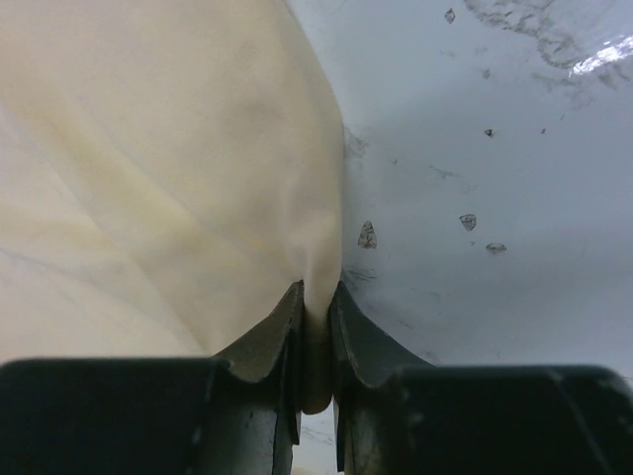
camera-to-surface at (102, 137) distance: 16.0cm.
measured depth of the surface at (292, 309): 11.0cm.
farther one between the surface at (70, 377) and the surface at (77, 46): The surface at (77, 46).
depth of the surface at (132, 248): 18.8cm.
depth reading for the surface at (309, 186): 13.3cm.
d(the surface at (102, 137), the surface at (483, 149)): 14.7cm.
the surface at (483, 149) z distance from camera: 10.6cm.
